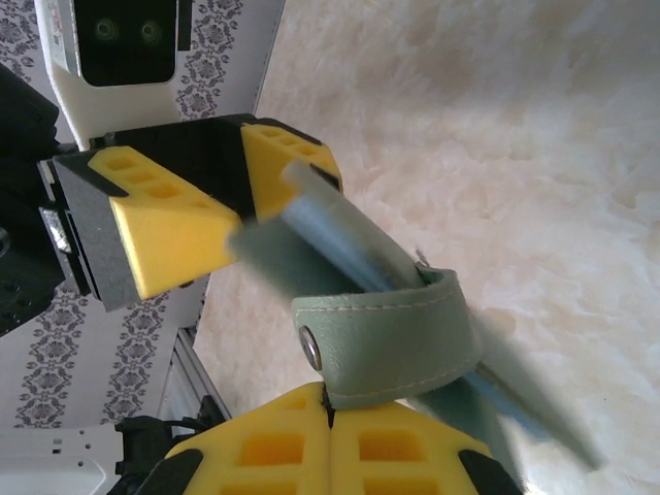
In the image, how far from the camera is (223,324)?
63.2cm

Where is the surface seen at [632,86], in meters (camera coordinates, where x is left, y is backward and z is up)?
(-0.171, -0.226, 0.094)

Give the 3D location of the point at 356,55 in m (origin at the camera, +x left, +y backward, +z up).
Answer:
(-0.029, -0.455, 0.222)

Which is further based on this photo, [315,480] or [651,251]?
[651,251]

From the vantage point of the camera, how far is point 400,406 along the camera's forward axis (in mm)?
77

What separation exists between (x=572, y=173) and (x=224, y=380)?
52.4 cm

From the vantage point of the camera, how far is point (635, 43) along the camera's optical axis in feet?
0.749

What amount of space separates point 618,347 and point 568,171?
10.6cm

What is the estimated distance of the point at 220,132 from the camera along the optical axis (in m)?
0.201

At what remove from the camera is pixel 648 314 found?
204mm

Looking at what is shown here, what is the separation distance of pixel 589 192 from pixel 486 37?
6.14 inches

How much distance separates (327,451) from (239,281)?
1.842 ft

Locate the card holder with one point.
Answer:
[340,242]

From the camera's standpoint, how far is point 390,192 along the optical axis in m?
0.374

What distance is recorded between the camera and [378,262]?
0.091 metres

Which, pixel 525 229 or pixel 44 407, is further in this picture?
pixel 44 407

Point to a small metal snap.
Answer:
(307, 345)

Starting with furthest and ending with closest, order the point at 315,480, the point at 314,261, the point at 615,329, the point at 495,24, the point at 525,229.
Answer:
the point at 495,24
the point at 525,229
the point at 615,329
the point at 314,261
the point at 315,480

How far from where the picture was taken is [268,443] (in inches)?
2.79
